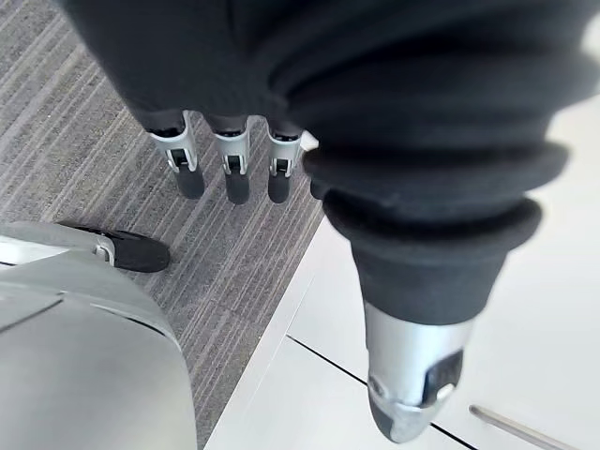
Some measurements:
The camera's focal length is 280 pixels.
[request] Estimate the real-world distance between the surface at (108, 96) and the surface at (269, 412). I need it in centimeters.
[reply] approx. 62.5 cm
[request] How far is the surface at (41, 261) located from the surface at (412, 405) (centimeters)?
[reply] approx. 26.3 cm
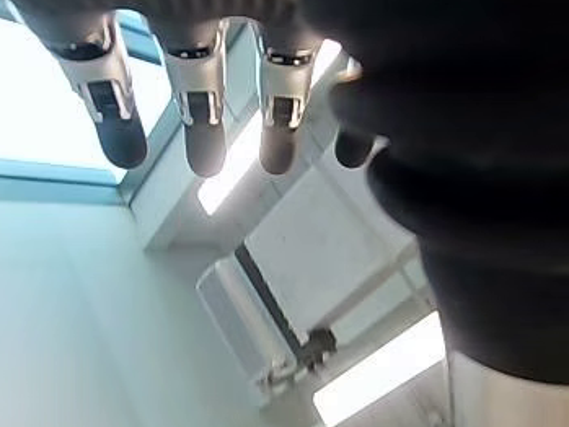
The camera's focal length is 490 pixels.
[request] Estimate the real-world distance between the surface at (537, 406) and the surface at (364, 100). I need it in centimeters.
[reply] approx. 6.1 cm
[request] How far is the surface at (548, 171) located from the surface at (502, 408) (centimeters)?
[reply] approx. 4.8 cm
